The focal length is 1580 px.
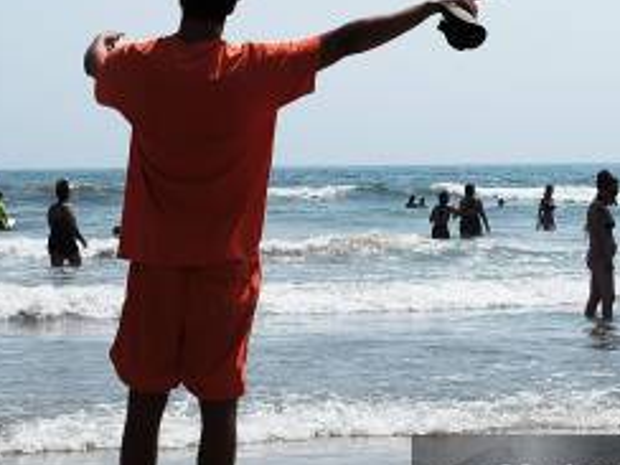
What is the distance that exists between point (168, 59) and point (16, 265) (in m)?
21.0

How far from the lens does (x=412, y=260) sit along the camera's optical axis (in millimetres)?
27029

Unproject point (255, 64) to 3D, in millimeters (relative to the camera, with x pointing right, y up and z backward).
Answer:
(-148, 450, -4286)

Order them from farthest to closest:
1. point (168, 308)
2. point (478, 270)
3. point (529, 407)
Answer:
point (478, 270) > point (529, 407) > point (168, 308)

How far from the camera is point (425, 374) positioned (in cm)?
1092

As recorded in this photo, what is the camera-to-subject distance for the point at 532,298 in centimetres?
1901

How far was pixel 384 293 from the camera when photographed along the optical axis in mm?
18973

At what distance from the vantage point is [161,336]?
4.49 metres

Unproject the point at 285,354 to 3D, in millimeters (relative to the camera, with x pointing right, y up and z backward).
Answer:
(-187, -942, -12159)

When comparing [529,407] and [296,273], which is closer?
[529,407]

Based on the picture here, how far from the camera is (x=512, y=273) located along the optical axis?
76.8 ft

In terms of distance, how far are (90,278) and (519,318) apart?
735 centimetres

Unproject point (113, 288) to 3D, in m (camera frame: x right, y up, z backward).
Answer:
(-2.44, -0.69, -19.46)

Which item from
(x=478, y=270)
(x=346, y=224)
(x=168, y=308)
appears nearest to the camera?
(x=168, y=308)

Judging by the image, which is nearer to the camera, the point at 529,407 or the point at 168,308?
the point at 168,308

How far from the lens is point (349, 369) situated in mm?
11104

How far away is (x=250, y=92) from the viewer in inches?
169

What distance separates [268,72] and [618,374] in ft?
24.3

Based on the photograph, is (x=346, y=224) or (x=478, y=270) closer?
(x=478, y=270)

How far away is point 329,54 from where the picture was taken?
4.23 m

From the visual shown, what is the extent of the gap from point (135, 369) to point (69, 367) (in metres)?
6.83

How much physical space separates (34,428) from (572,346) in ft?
20.7

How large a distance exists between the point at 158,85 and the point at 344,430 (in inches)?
163
